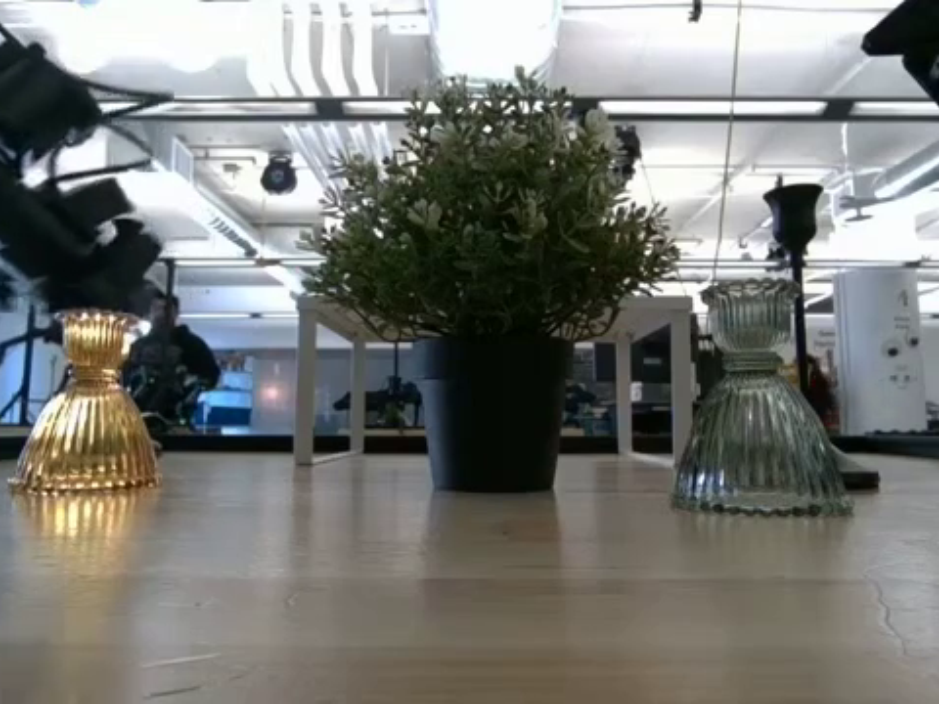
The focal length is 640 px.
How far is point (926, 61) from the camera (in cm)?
49.8
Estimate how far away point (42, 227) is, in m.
0.47
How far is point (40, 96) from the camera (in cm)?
45.9
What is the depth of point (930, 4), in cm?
40.3
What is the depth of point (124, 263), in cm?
46.4
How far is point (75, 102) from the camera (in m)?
0.48
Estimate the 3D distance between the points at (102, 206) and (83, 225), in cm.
2.7
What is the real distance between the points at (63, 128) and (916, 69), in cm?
65.7
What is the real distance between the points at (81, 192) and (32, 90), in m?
0.08
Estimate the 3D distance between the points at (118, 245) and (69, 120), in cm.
10.6
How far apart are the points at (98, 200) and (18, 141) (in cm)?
6.7
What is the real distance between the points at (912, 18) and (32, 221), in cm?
61.8
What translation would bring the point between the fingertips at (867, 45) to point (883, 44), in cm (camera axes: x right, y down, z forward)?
0.6, 0.2, -0.8
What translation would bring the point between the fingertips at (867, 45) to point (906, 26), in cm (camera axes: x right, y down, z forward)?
1.6, -0.5, -1.5
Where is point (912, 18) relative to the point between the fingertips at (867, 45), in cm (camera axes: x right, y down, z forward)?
1.9, -1.0, -1.6
